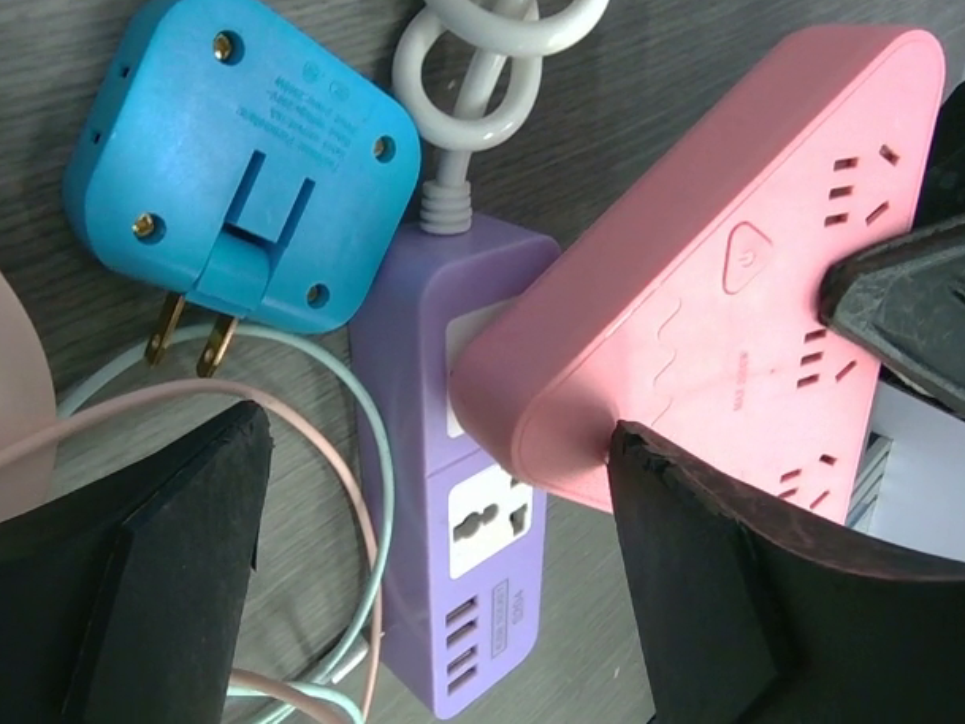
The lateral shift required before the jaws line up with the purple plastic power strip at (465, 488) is 0.6cm to the right.
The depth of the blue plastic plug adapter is 13.0cm.
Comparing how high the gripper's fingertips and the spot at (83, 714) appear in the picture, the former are higher.
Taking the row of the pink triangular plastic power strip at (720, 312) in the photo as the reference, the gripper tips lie below it.
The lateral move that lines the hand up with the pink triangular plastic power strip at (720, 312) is 6.2cm to the right.
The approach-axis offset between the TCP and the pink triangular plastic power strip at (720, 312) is 2.0cm.
